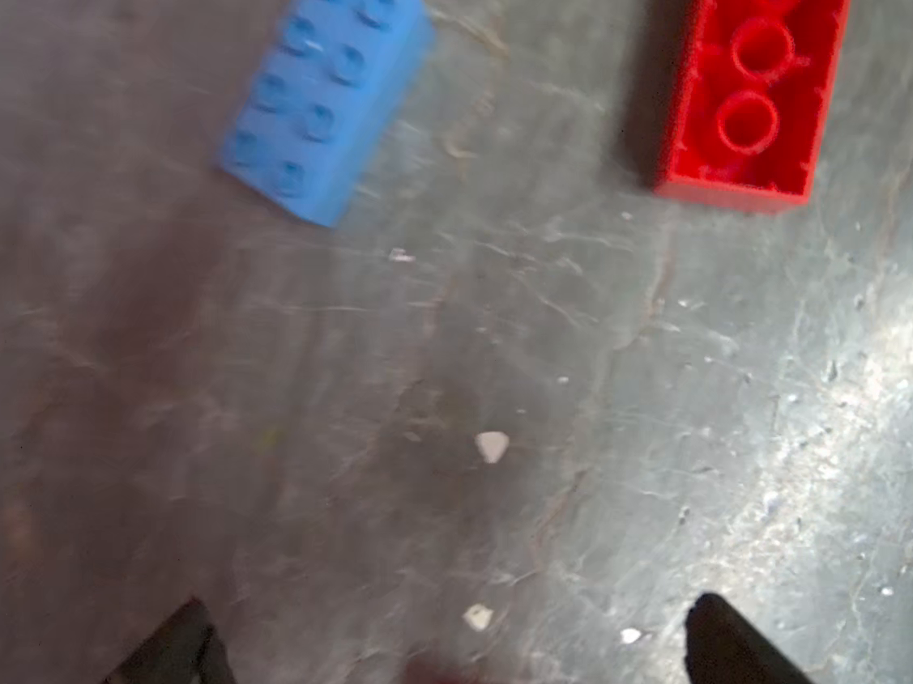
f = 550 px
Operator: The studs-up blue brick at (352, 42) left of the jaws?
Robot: yep
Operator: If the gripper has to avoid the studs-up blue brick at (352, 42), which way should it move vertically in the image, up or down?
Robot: down
